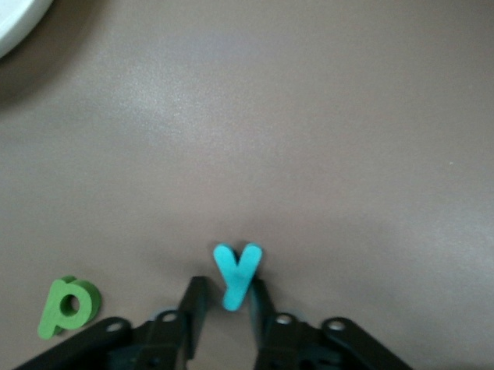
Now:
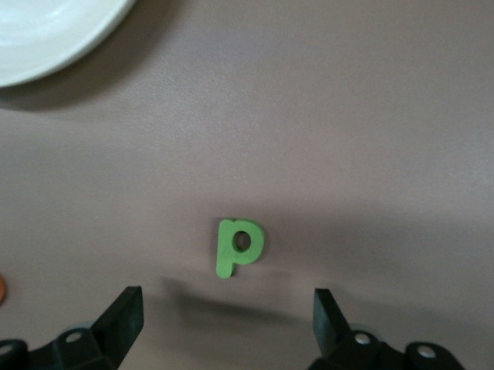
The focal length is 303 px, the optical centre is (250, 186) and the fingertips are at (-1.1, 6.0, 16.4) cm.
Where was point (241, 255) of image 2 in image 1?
[67, 319]
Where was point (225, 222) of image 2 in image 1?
[59, 282]
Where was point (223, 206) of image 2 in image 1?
[65, 263]
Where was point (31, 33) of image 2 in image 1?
out of view
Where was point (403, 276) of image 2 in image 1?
out of view
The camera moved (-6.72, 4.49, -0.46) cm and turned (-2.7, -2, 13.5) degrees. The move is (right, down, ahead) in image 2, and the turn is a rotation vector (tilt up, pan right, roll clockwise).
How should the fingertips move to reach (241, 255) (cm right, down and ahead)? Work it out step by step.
Match in image 1: (67, 319)
Lens distortion: small
With the camera's turn undone = (67, 319) rotated by (2.7, 2, -13.5) degrees = (118, 336)
Parallax in x = 118 - 241 = -123 px
Pixels from centre = 118 - 250 = -132 px
Depth = (focal length * move right - pixels from centre * move ahead) / parallax = (303 * (-6.72) - (-132) * (-0.46)) / (-123) = (-2036.16 - 60.72) / (-123) = -2096.88 / (-123) = 17.0 cm
Right of the camera = (x - centre x) * depth / focal length = (241 - 250) * 17.0 / 303 = -0.5 cm
Down from the camera = (y - centre y) * depth / focal length = (255 - 186) * 17.0 / 303 = 3.9 cm
Offset = (right, down, depth) - fingertips = (-0.5, 3.9, 17.0) - (-1.1, 6.0, 16.4) = (0.6, -2.1, 0.6) cm
Would closing now pinch that exact spot? no
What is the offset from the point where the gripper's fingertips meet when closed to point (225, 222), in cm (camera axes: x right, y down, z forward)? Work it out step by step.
Match in image 1: (59, 282)
Lens distortion: small
With the camera's turn undone = (59, 282) rotated by (2.7, 2, -13.5) degrees = (101, 304)
Parallax in x = 101 - 225 = -124 px
Pixels from centre = 101 - 250 = -149 px
Depth = (focal length * move right - pixels from centre * move ahead) / parallax = (303 * (-6.72) - (-149) * (-0.46)) / (-124) = (-2036.16 - 68.54) / (-124) = -2104.7 / (-124) = 17.0 cm
Right of the camera = (x - centre x) * depth / focal length = (225 - 250) * 17.0 / 303 = -1.4 cm
Down from the camera = (y - centre y) * depth / focal length = (222 - 186) * 17.0 / 303 = 2.0 cm
Offset = (right, down, depth) - fingertips = (-1.4, 2.0, 17.0) - (-1.1, 6.0, 16.4) = (-0.3, -4.0, 0.6) cm
Would closing now pinch that exact spot? no
